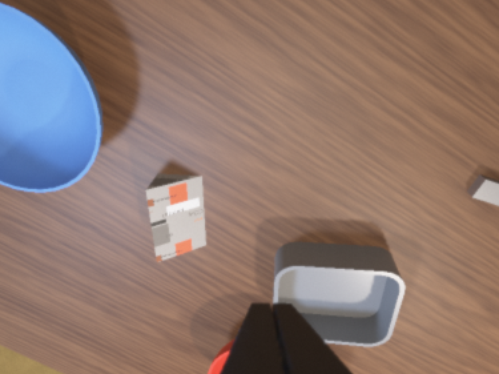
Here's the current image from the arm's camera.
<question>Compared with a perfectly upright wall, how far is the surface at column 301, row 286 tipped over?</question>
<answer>About 90 deg</answer>
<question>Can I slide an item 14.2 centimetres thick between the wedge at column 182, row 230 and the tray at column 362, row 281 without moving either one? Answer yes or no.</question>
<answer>No</answer>
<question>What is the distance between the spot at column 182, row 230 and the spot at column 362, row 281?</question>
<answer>About 20.2 centimetres</answer>
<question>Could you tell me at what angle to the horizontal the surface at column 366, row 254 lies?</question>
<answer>About 90 deg</answer>
